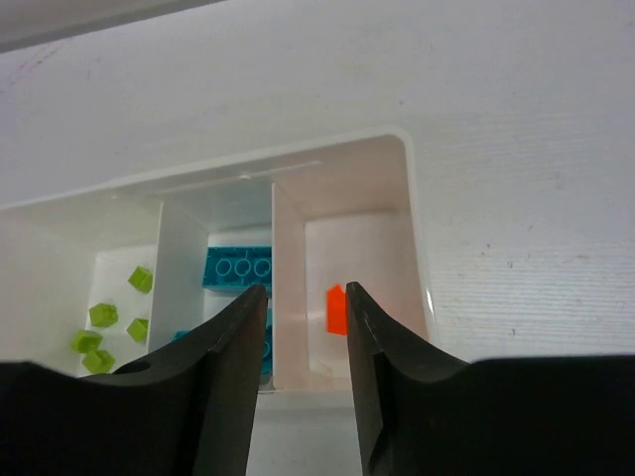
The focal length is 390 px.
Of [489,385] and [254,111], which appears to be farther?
[254,111]

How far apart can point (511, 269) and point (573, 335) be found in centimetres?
5.3

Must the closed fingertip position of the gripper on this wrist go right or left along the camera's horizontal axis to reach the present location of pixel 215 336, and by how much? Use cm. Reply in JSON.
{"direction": "left", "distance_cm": 1.9}

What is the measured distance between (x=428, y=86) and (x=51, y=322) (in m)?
0.37

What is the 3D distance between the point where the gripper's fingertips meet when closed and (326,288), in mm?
143

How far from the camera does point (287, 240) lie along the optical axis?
26.4 centimetres

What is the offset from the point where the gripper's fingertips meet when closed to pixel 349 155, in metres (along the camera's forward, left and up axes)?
(0.080, -0.023, 0.069)

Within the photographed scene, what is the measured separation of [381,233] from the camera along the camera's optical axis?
29.2 centimetres

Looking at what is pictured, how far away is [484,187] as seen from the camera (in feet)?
0.93

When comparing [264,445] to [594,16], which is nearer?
[264,445]

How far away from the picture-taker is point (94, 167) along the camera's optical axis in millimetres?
406

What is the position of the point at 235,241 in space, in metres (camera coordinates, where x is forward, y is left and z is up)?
(0.323, 0.069, -0.001)

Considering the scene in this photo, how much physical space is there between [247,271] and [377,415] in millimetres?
232

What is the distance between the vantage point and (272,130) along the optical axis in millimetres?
353

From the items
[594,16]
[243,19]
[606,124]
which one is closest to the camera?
[606,124]

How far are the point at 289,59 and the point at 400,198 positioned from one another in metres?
0.19

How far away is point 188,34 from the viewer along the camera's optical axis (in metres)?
0.43

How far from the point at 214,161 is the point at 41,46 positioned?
446 mm

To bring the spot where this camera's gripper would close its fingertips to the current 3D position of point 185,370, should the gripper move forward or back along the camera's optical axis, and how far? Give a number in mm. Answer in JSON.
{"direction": "back", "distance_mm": 79}

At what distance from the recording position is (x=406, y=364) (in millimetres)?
73

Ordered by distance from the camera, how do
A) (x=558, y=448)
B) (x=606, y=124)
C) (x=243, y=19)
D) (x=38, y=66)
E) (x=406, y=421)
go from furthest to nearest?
(x=38, y=66) → (x=243, y=19) → (x=606, y=124) → (x=406, y=421) → (x=558, y=448)

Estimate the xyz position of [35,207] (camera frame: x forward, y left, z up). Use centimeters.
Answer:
(28.7, 21.0, 2.4)

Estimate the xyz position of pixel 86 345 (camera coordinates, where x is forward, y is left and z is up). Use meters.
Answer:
(0.328, 0.196, -0.088)

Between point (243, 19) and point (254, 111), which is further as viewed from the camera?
point (243, 19)

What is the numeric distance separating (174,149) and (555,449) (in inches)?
15.76

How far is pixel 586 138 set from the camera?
0.27 metres

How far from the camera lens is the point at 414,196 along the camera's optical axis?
19.7cm
